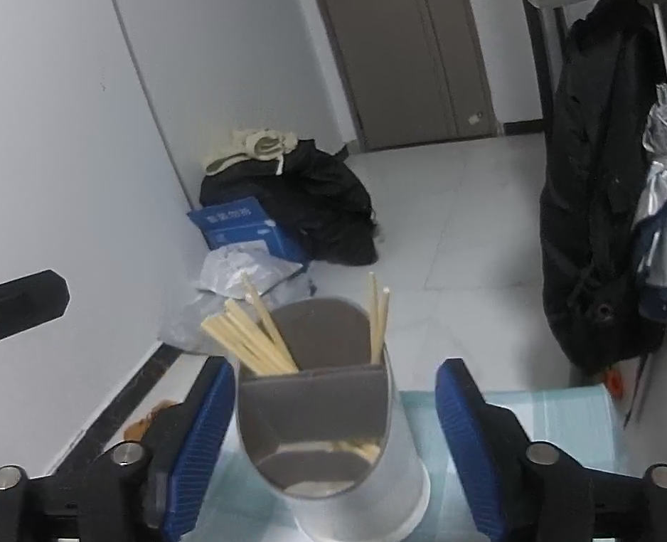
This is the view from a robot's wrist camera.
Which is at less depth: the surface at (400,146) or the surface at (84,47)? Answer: the surface at (84,47)
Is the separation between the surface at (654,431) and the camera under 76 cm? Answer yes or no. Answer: yes
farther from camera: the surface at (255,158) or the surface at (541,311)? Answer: the surface at (255,158)
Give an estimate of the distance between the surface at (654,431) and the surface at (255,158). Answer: roughly 131.0 cm
